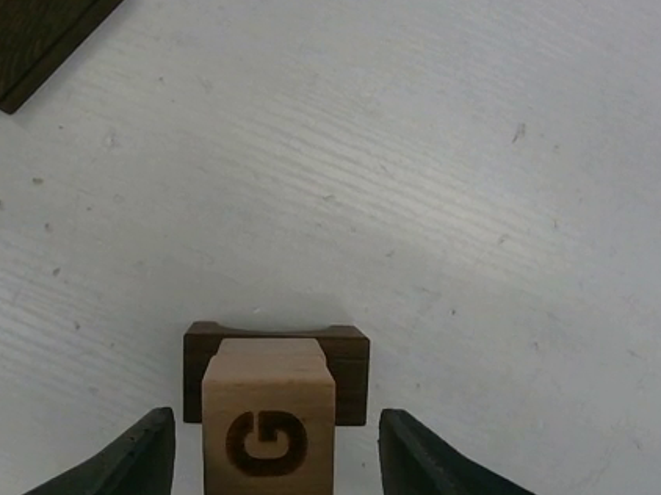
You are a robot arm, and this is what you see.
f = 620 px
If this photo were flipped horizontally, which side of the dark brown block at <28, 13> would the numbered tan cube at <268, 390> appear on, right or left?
left
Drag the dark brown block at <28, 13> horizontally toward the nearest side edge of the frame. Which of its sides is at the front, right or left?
left
